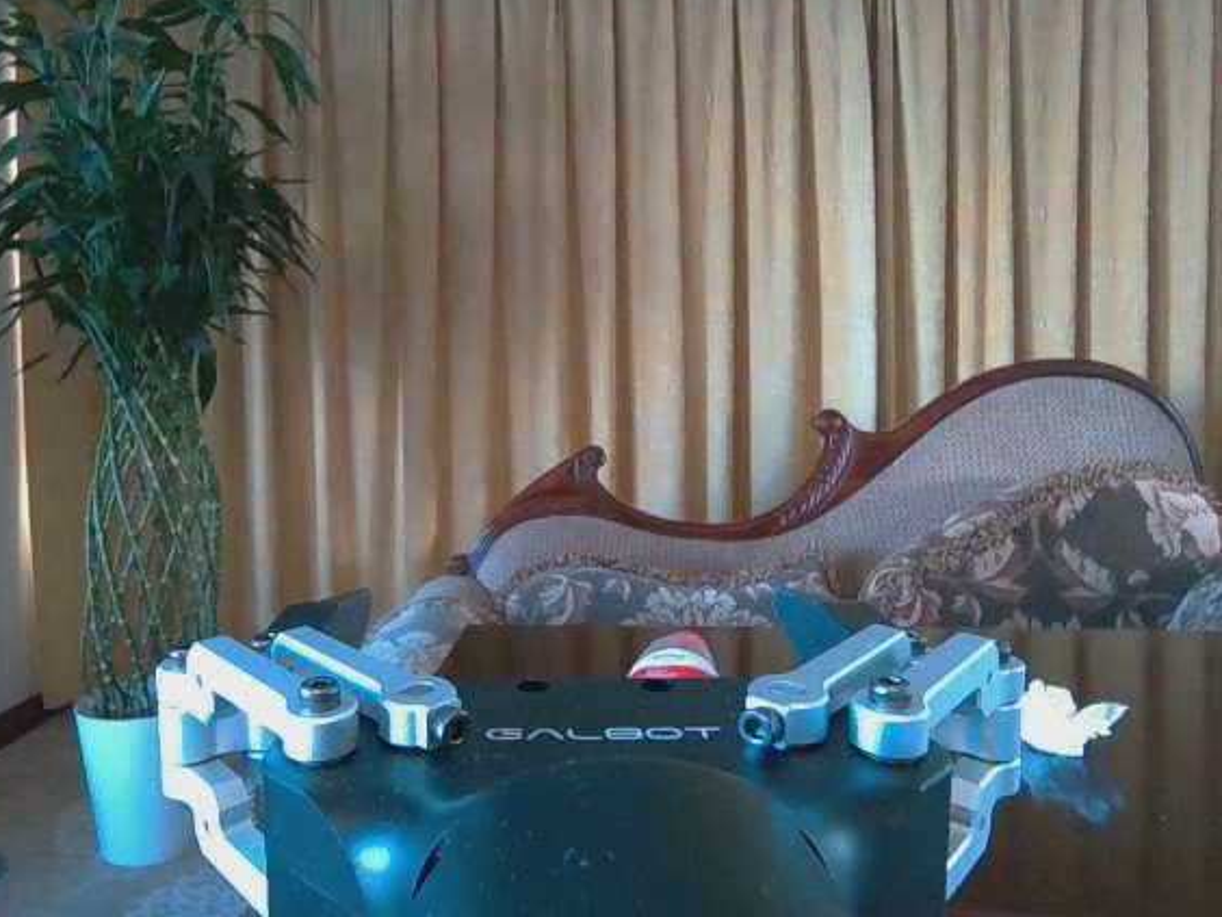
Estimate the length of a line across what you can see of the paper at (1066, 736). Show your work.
True size: about 3.8 cm
Endpoints: (1060, 758), (1076, 704)
Apparent size = sqrt((1076 - 1060)^2 + (758 - 704)^2) = 56 px
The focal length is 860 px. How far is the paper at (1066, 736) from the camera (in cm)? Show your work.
Depth = focal length * true size / apparent size = 860 * 3.8 / 56 = 58.4 cm
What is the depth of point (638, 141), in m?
2.545
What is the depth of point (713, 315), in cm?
252.9
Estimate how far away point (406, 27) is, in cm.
259.5
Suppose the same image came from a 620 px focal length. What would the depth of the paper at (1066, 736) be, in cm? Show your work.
Depth = focal length * true size / apparent size = 620 * 3.8 / 56 = 42.1 cm
